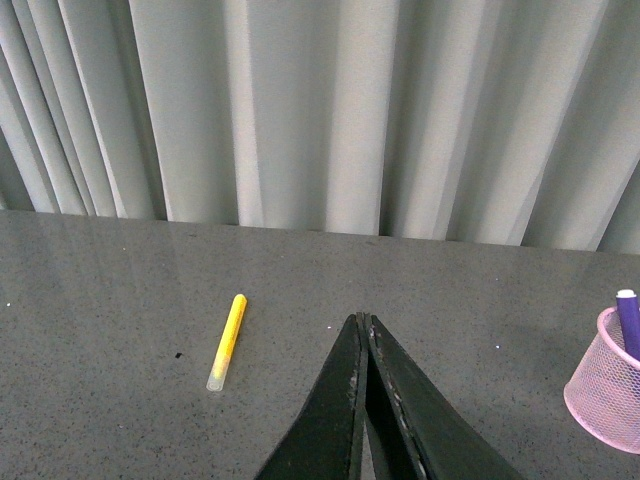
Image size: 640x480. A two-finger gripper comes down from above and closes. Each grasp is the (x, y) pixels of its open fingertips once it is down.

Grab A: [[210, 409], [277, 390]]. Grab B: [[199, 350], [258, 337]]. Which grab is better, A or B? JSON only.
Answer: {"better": "B", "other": "misses"}

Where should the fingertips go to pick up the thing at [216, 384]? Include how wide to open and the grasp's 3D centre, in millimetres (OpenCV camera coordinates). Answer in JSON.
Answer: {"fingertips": [[214, 339], [246, 341]], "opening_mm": 35, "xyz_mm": [-98, 104, 437]}

